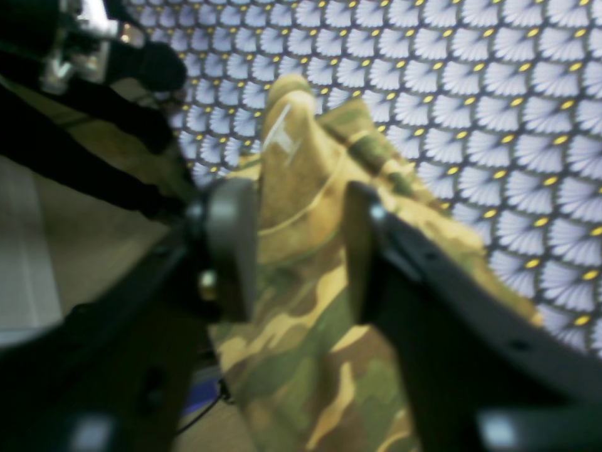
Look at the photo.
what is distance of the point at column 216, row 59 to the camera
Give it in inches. 13.1
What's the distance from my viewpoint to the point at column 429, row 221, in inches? 8.3
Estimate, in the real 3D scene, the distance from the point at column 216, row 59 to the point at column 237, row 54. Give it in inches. 0.9
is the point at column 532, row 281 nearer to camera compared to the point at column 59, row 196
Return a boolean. True
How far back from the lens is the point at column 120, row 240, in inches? 50.9
